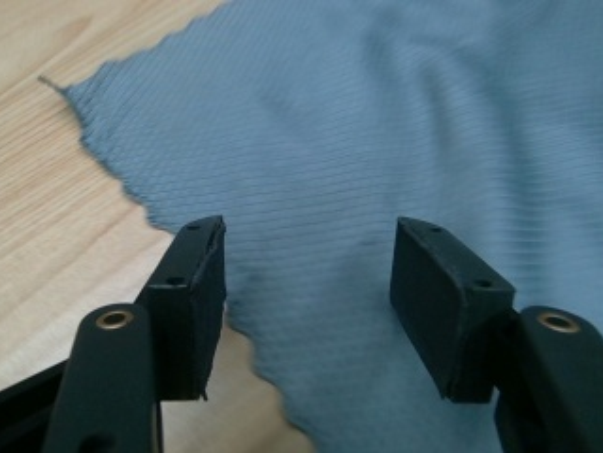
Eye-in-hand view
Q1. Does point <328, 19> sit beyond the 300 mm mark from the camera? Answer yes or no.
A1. No.

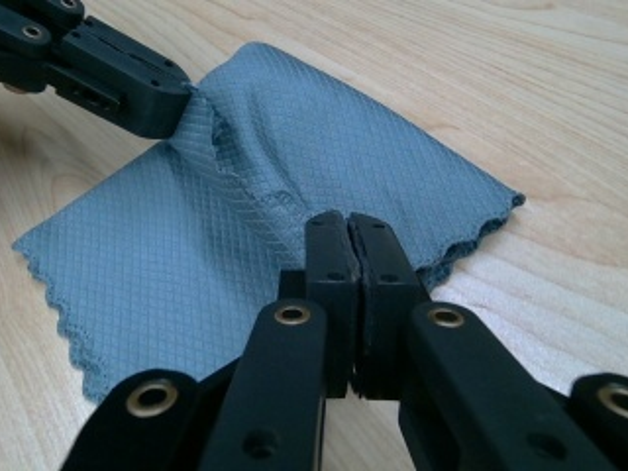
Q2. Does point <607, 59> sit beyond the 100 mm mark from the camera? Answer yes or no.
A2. Yes.

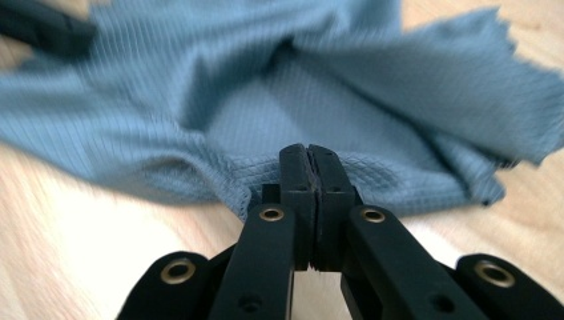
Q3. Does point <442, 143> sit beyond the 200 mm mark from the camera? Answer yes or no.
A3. No.

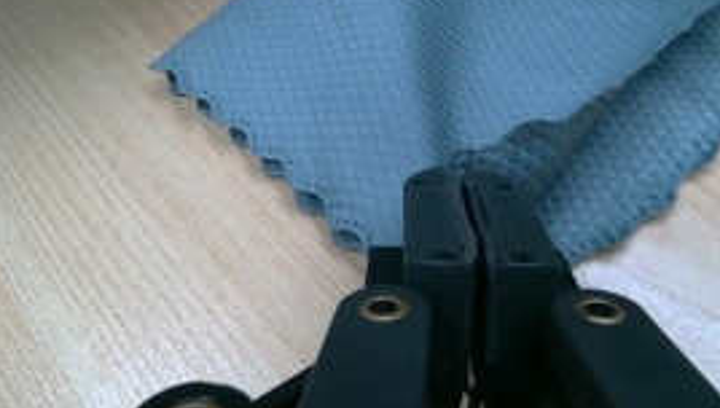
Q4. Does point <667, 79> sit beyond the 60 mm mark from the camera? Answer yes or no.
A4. Yes.

